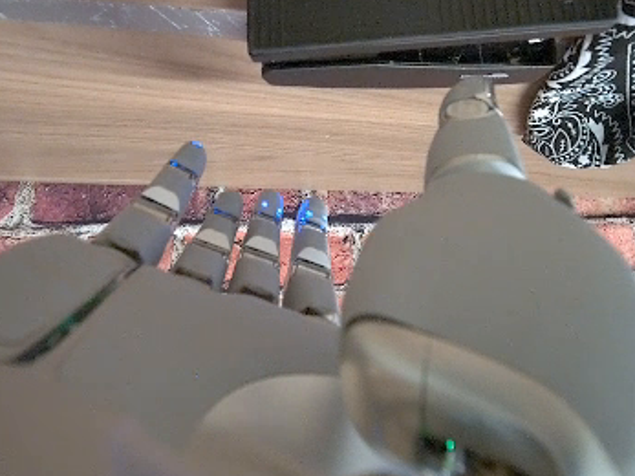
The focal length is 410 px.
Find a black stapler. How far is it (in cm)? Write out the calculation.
Pixel: (429, 13)
Opposite edges: (247, 39), (617, 5)
Span in the image = sqrt((617 - 247)**2 + (39 - 5)**2) = 372 px
Physical span ~ 15.5 cm
Depth = focal length * physical span / span in the image = 410 * 15.5 / 372 = 17.1 cm
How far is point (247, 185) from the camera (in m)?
0.459
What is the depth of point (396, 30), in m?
0.174
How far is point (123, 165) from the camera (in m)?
0.390
